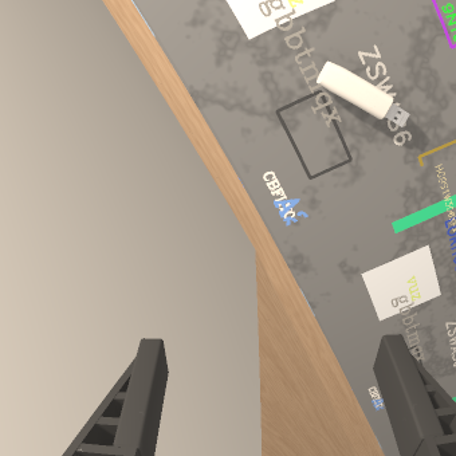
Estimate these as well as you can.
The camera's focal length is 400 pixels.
Prompt: In this image, how far are the gripper's fingertips from the plug? Use mm. Reply in plain English.
Response: The straight-line distance between the gripper tips and the plug is 129 millimeters.

Prompt: What's the approach distance from the fingertips to the surface at (252,23)? Use mm. Reply in plain English.
Response: The axial distance from the jaws to the surface at (252,23) is 115 millimeters.

Prompt: Should the end effector go left or right so it's aligned with the surface at (330,74)? Reply in plain English.
Response: In the photo, the surface at (330,74) is found to the right of the gripper.

Prompt: left/right distance from the fingertips to the surface at (252,23)
Use mm. Reply in plain English.
Response: To be in line with the surface at (252,23), the fingertips should slide 4 millimeters to the left.

Prompt: Along the approach vector, what's the offset from the TCP to the surface at (330,74)? Use mm. Reply in plain English.
Response: The approach depth from the fingertips to the surface at (330,74) is about 102 millimeters.

